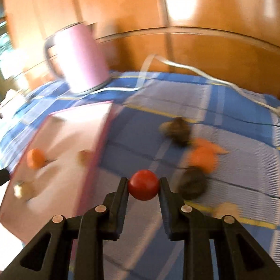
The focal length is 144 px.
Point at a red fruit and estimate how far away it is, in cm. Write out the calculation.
Position in the image: (143, 184)
Edges: (128, 185), (159, 185)
Size in pixels = 159 - 128 = 31 px
Real size: about 2.3 cm
Depth = focal length * real size / size in pixels = 144 * 2.3 / 31 = 10.7 cm
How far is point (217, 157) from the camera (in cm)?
20.4
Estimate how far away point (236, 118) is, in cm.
25.5
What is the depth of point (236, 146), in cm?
20.9
